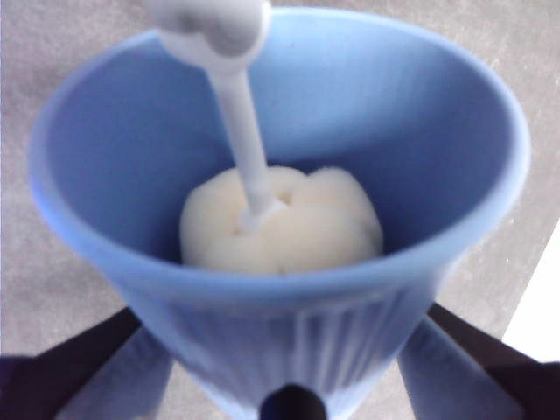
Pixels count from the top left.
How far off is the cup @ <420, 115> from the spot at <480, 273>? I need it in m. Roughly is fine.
0.47
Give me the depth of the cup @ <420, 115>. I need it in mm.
96
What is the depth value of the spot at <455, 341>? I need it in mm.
82
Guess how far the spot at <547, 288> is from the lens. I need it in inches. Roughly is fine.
24
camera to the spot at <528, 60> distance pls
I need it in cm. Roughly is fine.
34
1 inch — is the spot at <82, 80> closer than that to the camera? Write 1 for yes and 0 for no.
0
